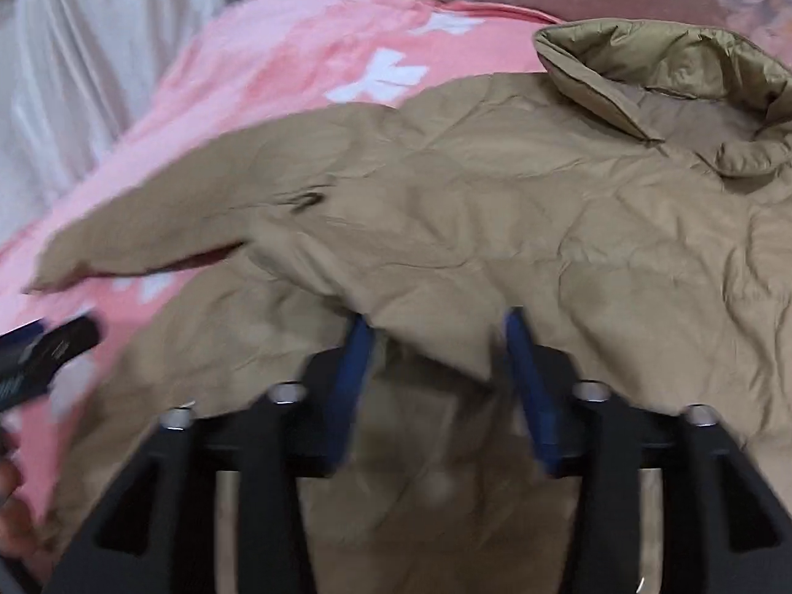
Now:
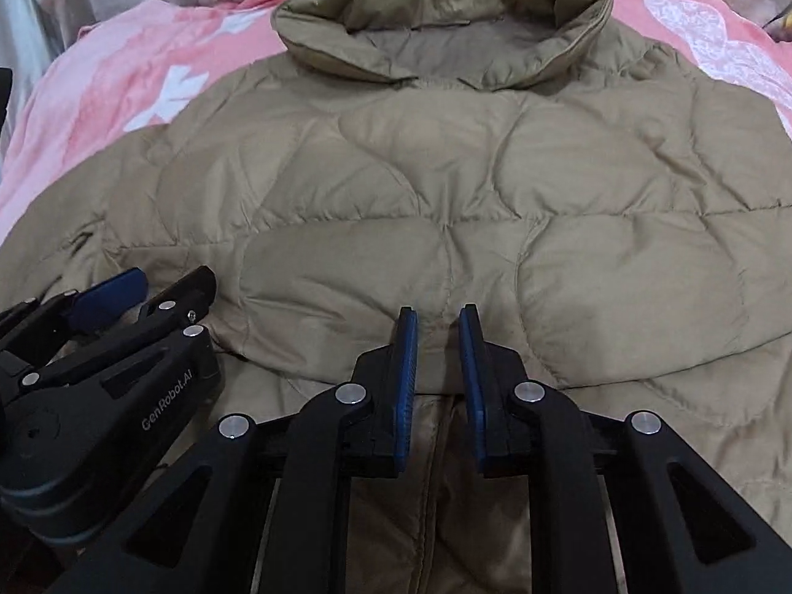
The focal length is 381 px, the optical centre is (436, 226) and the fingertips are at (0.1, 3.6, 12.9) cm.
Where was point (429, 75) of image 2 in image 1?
[669, 141]
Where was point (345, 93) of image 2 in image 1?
[606, 138]
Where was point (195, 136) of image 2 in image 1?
[449, 132]
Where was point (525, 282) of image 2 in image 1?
[782, 347]
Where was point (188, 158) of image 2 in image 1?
[454, 155]
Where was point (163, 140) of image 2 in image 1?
[400, 124]
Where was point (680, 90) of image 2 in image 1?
out of view
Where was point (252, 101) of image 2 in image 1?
[508, 116]
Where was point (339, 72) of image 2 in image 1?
[601, 117]
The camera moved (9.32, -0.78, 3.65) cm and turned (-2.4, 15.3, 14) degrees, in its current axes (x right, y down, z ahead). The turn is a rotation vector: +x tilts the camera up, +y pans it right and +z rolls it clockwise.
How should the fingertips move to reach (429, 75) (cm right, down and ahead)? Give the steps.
In image 1: (669, 141)
Lens distortion: too large to triangulate
Estimated depth ≈ 25.4 cm
Right of the camera ≈ -0.5 cm
Down from the camera ≈ -10.6 cm
Offset = (right, down, depth) - fingertips = (-0.5, -10.6, 25.4) - (0.1, 3.6, 12.9) = (-0.6, -14.2, 12.5) cm
Between the fingers? no
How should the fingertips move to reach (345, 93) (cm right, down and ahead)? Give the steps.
In image 1: (606, 138)
Lens distortion: too large to triangulate
Estimated depth ≈ 23.9 cm
Right of the camera ≈ -6.1 cm
Down from the camera ≈ -8.9 cm
Offset = (right, down, depth) - fingertips = (-6.1, -8.9, 23.9) - (0.1, 3.6, 12.9) = (-6.2, -12.5, 11.0) cm
Between the fingers? no
